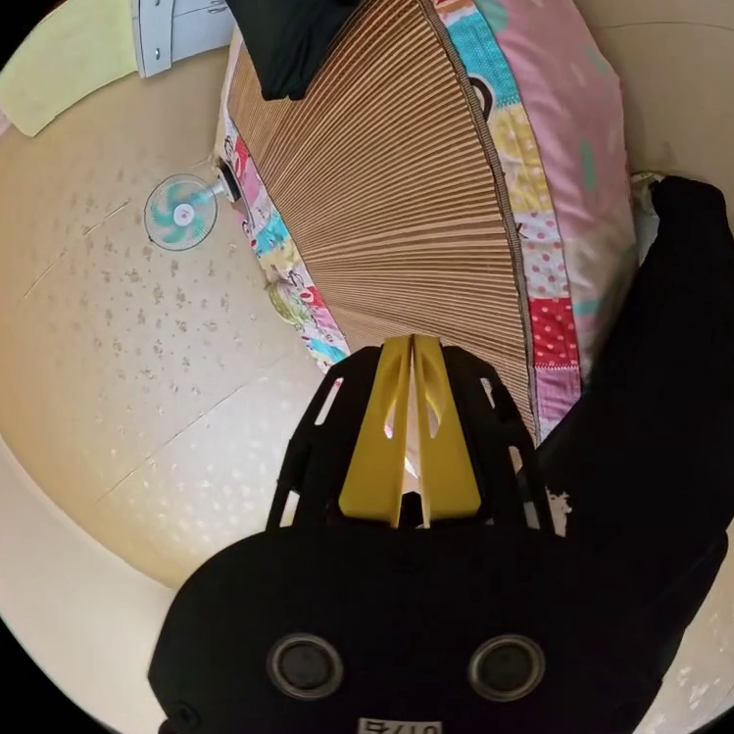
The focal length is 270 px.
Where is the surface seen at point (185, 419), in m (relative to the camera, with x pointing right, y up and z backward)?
(-1.157, -0.343, -1.562)

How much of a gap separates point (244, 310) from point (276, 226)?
0.751 m

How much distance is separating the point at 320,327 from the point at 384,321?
662mm

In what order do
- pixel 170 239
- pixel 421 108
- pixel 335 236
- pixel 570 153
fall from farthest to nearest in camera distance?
1. pixel 170 239
2. pixel 335 236
3. pixel 421 108
4. pixel 570 153

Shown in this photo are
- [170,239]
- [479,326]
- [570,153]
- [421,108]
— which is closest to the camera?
[570,153]

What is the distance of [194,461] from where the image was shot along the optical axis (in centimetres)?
165.5

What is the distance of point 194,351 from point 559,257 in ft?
5.752

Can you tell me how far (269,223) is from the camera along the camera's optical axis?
980mm

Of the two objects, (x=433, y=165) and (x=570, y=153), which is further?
(x=433, y=165)

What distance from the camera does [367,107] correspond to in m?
0.290

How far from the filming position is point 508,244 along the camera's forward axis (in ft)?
0.900

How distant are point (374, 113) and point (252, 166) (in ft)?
2.302

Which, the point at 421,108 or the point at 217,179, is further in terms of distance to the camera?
the point at 217,179

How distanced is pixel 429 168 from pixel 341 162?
0.217m

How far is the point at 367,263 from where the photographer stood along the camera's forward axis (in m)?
0.577

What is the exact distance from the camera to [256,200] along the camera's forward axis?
0.939 metres

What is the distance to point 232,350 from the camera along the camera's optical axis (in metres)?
1.598

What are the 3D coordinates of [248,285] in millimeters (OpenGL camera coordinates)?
(-711, 463, -1524)

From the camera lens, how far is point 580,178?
16.9cm

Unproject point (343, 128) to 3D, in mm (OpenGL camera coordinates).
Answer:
(-55, 390, -355)

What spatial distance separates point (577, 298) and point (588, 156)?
0.510 ft

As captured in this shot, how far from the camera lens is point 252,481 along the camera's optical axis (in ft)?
6.255

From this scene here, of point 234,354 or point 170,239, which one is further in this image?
point 234,354
